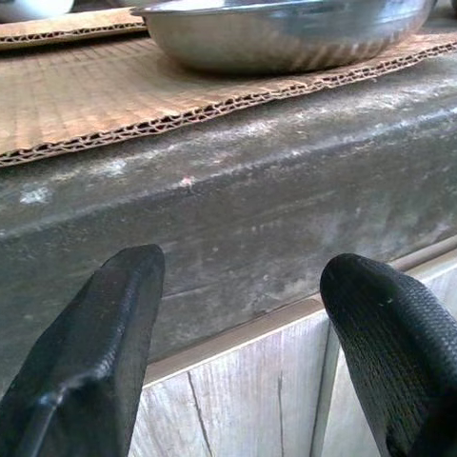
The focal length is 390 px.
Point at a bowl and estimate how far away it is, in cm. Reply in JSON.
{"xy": [240, 37], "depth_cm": 16.3}
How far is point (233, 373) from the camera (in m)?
0.200
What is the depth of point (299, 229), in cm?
15.7
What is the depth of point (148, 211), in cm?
12.5
